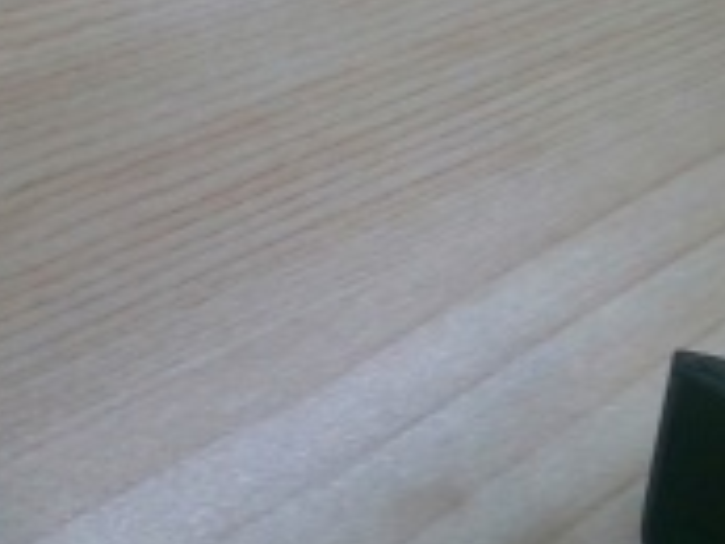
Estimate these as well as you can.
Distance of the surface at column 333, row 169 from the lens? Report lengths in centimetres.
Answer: 13.4 centimetres, roughly.
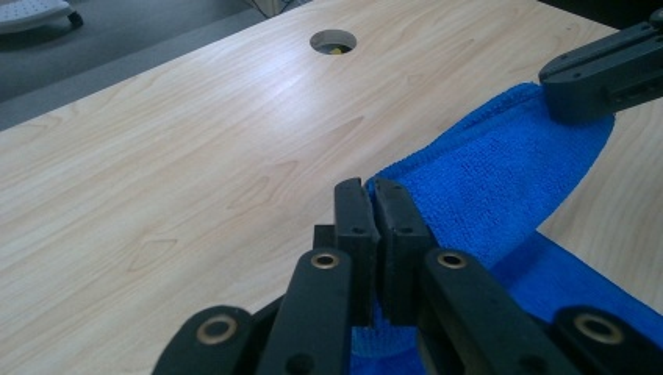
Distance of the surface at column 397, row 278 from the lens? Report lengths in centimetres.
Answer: 7.6 centimetres, roughly.
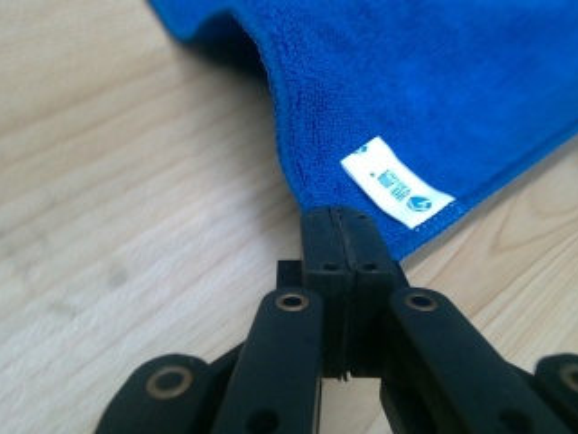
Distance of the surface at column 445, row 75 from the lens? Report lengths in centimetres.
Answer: 16.8 centimetres, roughly.
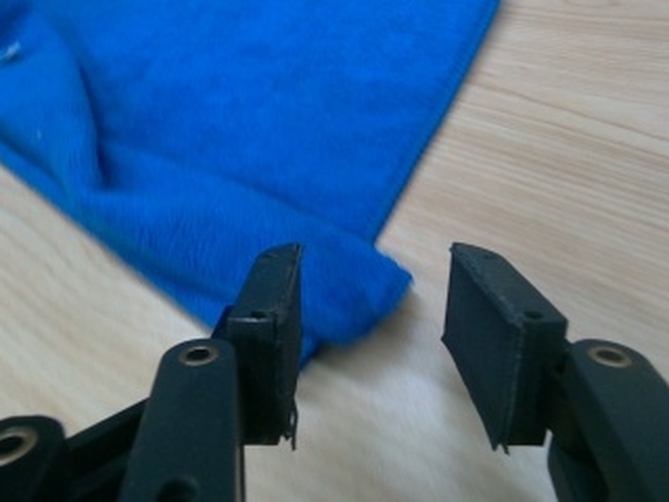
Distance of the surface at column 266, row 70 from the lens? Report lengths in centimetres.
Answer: 20.7 centimetres, roughly.
